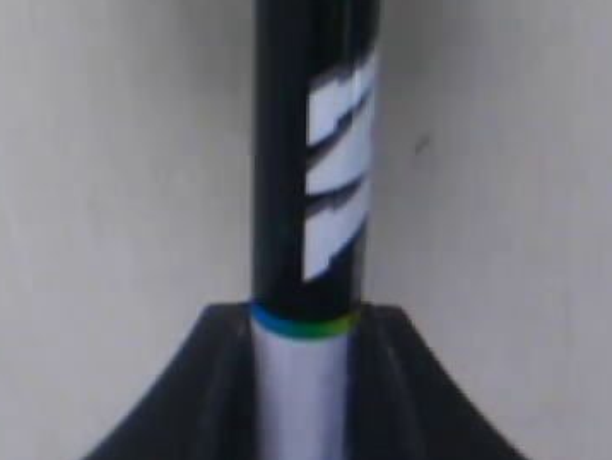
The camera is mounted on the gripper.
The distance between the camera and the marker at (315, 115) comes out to 0.090 m.
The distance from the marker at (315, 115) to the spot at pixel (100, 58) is 0.055 m.
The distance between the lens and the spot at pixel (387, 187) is 0.140 m.
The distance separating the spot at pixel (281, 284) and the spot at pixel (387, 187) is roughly 0.045 m.
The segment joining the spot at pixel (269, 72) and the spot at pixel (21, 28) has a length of 0.057 m.
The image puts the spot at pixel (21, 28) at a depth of 0.128 m.
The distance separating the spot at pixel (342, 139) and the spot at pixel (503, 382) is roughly 0.082 m.
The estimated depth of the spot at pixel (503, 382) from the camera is 0.157 m.
